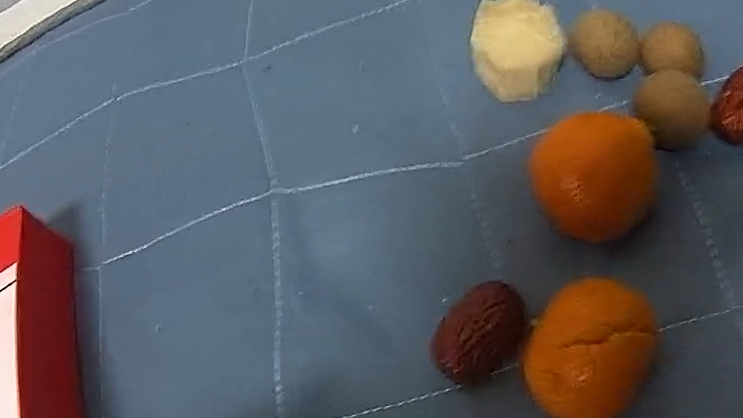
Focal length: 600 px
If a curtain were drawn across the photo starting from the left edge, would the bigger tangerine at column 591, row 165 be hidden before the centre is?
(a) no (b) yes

(a) no

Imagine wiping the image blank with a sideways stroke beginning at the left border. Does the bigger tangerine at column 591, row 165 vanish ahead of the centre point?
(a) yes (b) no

(b) no

